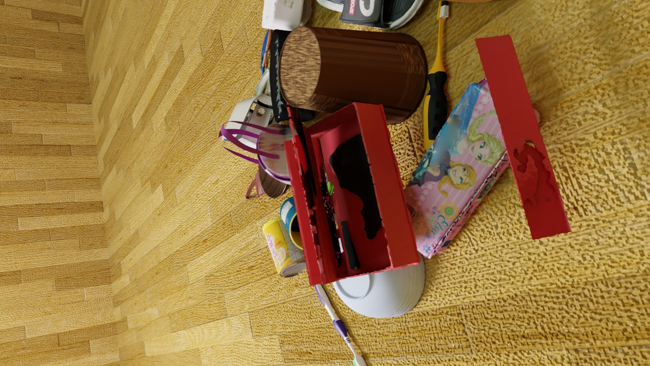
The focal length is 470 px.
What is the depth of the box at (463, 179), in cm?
56.8
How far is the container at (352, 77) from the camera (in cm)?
63.6
